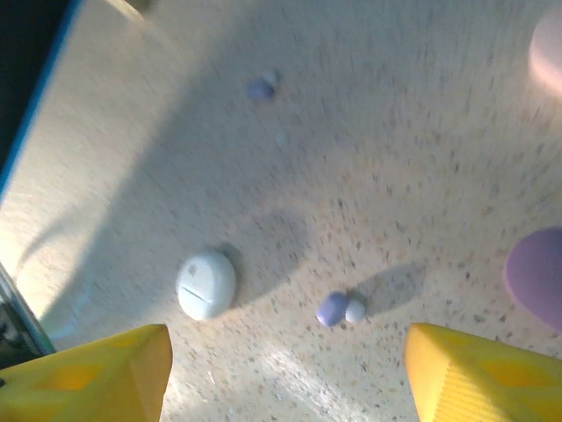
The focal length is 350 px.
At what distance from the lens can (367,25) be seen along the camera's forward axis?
23.3 centimetres

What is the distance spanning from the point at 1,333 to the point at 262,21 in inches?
17.65

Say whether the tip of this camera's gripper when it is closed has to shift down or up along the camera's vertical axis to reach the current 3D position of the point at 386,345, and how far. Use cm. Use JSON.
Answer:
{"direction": "down", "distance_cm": 3.7}

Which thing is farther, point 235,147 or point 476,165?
point 235,147

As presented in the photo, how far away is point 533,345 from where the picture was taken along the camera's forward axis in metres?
0.15

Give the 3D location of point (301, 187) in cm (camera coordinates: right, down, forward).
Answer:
(1.3, -1.8, 23.6)

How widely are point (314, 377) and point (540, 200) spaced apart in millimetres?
153

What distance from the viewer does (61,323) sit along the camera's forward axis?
36.3cm

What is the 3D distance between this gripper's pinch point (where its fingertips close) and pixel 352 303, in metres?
0.11

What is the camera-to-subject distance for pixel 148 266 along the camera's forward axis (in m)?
0.30

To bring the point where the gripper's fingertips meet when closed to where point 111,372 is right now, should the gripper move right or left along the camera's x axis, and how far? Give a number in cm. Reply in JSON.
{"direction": "left", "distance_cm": 3.4}

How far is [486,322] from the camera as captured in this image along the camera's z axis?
0.538ft

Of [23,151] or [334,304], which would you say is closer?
[334,304]

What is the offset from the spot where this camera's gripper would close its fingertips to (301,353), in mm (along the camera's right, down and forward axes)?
(11, 51, 118)

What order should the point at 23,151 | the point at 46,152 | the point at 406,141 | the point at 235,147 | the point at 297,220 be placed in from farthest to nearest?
the point at 23,151 > the point at 46,152 > the point at 235,147 > the point at 297,220 > the point at 406,141

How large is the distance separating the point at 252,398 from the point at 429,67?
235 millimetres

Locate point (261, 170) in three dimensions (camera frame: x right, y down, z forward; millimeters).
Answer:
(-16, -33, 258)

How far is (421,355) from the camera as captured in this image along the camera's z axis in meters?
0.08

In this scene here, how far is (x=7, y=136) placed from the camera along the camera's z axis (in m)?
0.56

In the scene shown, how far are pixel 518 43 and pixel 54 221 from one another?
47.9 centimetres

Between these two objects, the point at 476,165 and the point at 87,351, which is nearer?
the point at 87,351

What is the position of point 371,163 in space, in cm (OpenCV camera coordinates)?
(5.5, -3.2, 21.2)

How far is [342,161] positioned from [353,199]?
0.03m

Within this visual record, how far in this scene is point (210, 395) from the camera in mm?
242

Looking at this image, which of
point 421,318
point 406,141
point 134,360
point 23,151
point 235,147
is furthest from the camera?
point 23,151

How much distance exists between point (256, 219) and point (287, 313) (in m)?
0.07

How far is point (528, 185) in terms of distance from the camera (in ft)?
0.54
